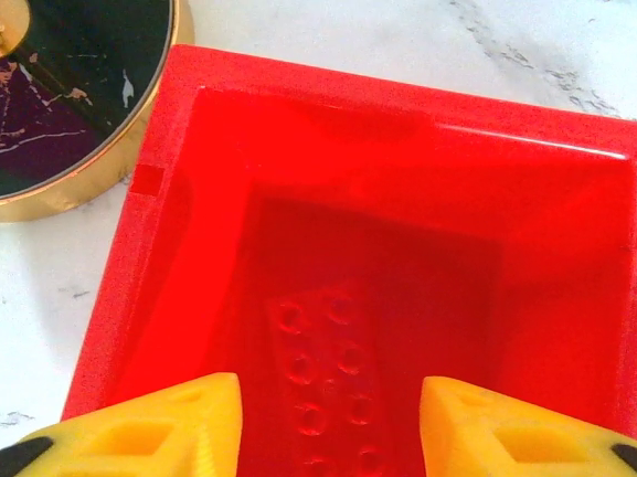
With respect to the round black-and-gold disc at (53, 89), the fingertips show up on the right side of the frame.
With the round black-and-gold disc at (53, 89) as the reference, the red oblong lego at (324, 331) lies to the right in the picture.
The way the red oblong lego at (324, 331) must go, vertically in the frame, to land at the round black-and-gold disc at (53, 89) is up.
